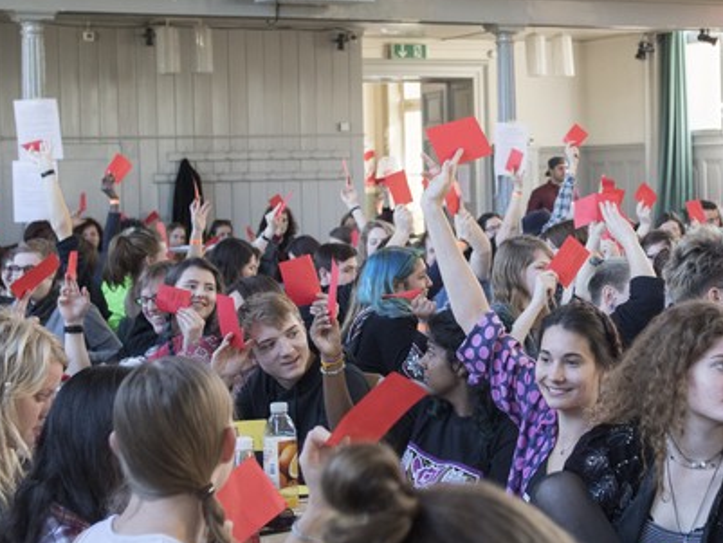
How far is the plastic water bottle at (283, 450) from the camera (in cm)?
396.4
